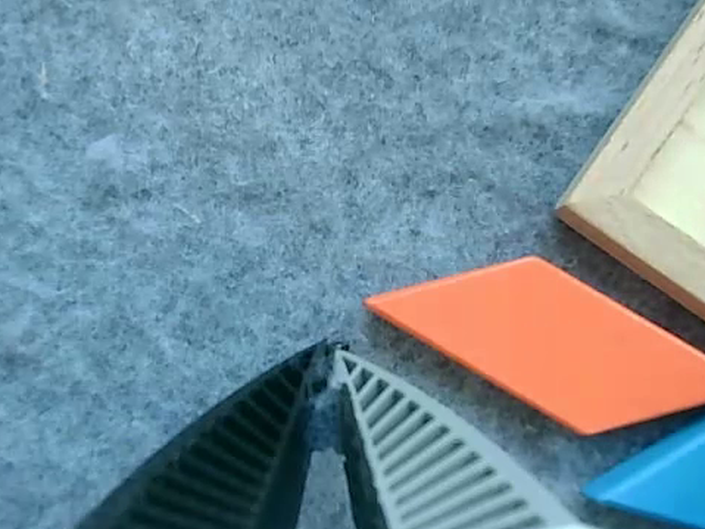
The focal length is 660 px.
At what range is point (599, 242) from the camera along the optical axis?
0.425ft

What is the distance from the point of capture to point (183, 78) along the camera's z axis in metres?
0.136

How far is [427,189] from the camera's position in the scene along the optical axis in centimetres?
13.4

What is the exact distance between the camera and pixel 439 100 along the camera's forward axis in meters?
0.136

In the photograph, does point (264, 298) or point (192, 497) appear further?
point (264, 298)

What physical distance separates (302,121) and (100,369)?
0.207 feet

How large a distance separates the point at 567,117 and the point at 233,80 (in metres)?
0.069

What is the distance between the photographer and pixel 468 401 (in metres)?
0.131

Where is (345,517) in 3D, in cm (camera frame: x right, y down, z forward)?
(-0.1, 4.9, 12.9)

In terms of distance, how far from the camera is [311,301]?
5.22 inches

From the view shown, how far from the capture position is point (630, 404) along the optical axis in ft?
0.401

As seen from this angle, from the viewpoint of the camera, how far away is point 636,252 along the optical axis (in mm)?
124

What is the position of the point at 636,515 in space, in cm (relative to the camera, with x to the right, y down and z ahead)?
(5.5, 4.9, 12.9)

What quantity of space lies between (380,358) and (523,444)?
0.033m

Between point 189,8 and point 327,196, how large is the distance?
0.158 ft

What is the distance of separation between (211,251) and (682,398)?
3.70 inches

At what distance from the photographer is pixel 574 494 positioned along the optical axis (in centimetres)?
12.9

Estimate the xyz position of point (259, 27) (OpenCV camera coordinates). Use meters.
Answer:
(-0.019, -0.049, 0.137)

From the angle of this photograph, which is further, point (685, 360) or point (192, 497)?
point (685, 360)
